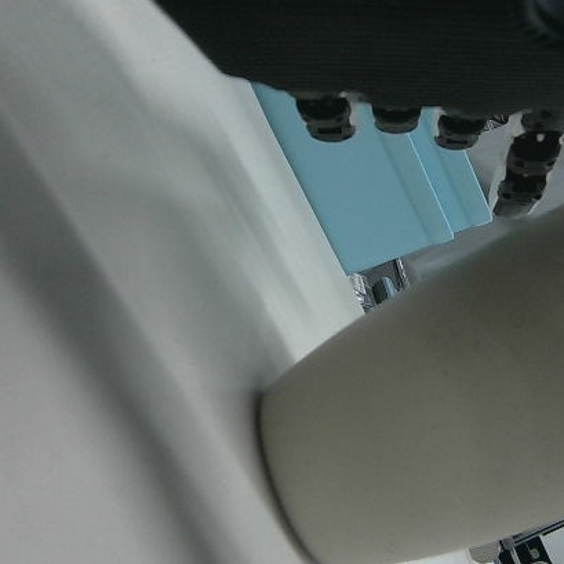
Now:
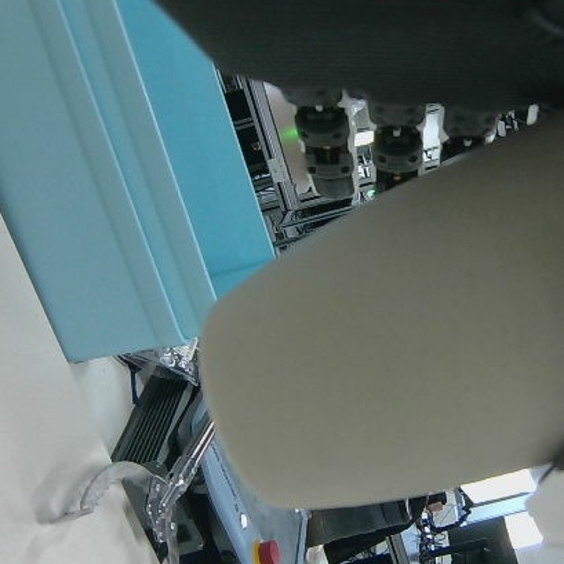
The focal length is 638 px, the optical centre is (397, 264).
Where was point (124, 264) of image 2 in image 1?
[394, 167]
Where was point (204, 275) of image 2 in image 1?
[468, 165]
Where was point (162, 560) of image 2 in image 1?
hidden
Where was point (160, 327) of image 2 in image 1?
[431, 224]
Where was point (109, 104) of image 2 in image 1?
hidden
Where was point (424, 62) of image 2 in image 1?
on the gripper
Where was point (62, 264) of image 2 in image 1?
[335, 178]
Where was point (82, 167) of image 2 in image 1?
hidden
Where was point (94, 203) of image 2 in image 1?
[361, 112]
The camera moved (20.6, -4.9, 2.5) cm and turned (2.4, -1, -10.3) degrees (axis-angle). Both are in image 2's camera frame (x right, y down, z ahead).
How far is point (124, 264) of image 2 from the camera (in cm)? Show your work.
Match in image 1: (394, 167)
Lens distortion: small
With the camera's turn undone = (394, 167) rotated by (-2.4, 1, 10.3) degrees = (420, 196)
Disparity in x = 420 − 124 = 296 px
Pixels from centre = 420 − 397 = 23 px
Depth = (focal length × move right − pixels from centre × move ahead) ÷ disparity = (638 × 20.6 − 23 × 2.5) ÷ 296 = (13142.8 − 57.5) ÷ 296 = 13085.3 ÷ 296 = 44.2 cm
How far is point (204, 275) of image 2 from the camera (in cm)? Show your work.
Match in image 1: (468, 165)
Lens distortion: small
With the camera's turn undone = (468, 165) rotated by (-2.4, 1, 10.3) degrees = (493, 207)
Disparity in x = 493 − 204 = 289 px
Pixels from centre = 493 − 397 = 96 px
Depth = (focal length × move right − pixels from centre × move ahead) ÷ disparity = (638 × 20.6 − 96 × 2.5) ÷ 289 = (13142.8 − 240) ÷ 289 = 12902.8 ÷ 289 = 44.6 cm
